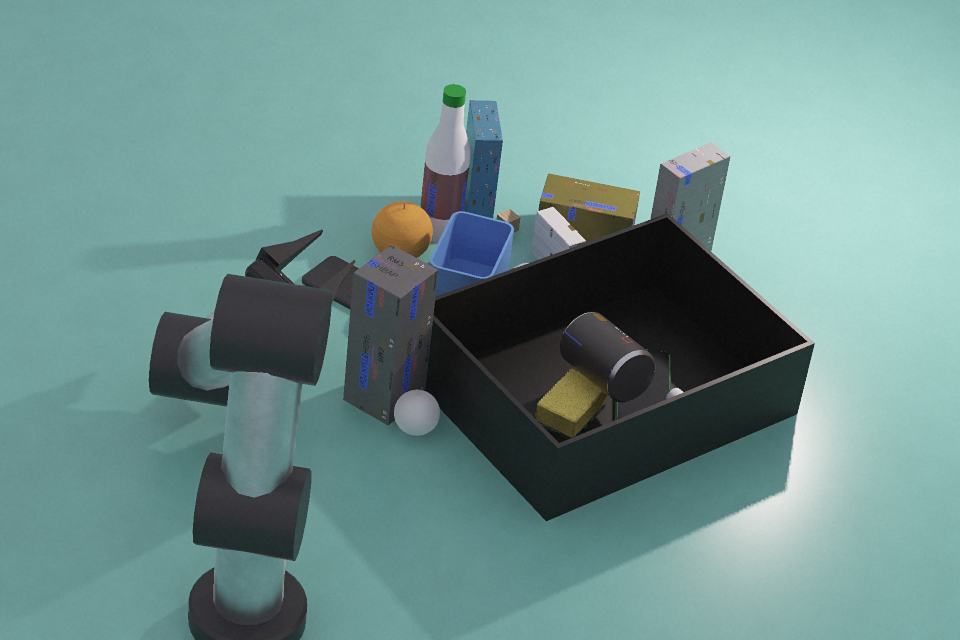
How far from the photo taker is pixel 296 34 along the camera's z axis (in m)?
3.586

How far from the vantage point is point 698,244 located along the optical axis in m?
3.078

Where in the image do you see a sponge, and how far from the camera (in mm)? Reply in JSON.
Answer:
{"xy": [570, 405], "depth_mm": 2934}

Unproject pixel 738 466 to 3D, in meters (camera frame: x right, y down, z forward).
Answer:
(0.322, 0.182, 2.934)

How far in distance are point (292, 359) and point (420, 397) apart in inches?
19.35

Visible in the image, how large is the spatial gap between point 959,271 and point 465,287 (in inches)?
29.94

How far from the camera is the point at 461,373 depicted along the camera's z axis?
2.888 m

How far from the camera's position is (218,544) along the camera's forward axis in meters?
2.518

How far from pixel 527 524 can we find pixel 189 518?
0.401m

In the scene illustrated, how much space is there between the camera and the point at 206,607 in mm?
2619

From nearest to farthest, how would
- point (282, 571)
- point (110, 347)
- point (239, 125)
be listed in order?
point (282, 571)
point (110, 347)
point (239, 125)

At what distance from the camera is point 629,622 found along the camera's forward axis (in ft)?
8.897

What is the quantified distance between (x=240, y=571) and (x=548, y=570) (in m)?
0.401

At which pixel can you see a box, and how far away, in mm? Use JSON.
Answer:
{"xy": [693, 190], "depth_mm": 3136}

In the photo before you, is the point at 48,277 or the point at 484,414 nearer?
the point at 484,414

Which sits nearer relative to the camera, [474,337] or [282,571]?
[282,571]

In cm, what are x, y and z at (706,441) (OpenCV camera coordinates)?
(28.2, 15.1, 293.1)

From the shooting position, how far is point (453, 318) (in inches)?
117.29

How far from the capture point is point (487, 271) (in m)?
3.181
